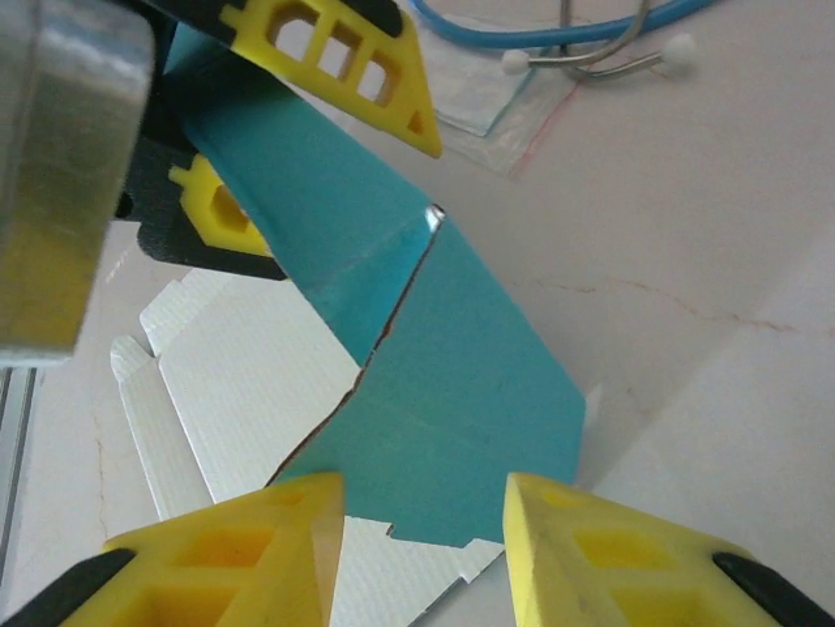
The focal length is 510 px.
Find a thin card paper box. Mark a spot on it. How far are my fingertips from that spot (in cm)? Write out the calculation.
Where the fingertips would meet: pixel (422, 497), depth ≈ 9.4 cm
Thin card paper box: pixel (459, 401), depth ≈ 10.8 cm
Forward = object depth − fingertip depth = 10.8 − 9.4 = 1.4 cm
Right of the fingertips ≈ 0.8 cm
Down from the fingertips ≈ -1.5 cm
Distance = √(forward² + right² + down²) = √(1.4² + 0.8² + (-1.5)²) = 2.2 cm
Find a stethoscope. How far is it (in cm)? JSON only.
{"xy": [619, 33], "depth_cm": 24.2}
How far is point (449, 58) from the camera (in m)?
0.29
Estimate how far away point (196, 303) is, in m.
0.31
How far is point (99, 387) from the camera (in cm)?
31.8
